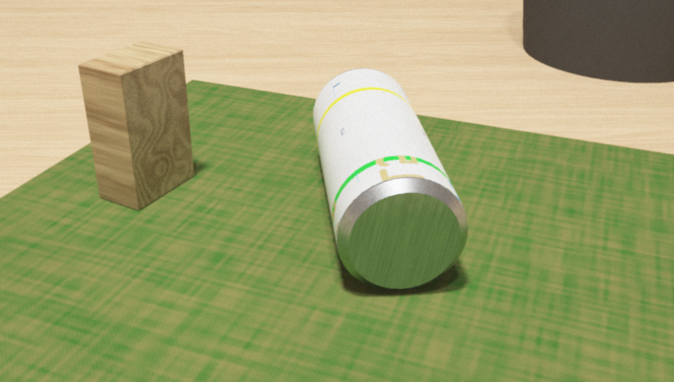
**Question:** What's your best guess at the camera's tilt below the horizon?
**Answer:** 29 degrees

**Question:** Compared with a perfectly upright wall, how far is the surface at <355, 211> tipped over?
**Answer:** 24 degrees

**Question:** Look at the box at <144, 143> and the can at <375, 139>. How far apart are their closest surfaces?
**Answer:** 65 mm

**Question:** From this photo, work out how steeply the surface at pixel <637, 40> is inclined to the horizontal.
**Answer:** 83 degrees

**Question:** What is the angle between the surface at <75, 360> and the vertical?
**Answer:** 90 degrees

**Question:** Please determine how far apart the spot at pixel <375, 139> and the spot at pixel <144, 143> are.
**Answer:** 115 mm

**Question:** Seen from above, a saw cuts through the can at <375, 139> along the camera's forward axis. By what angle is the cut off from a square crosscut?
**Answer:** 84 degrees

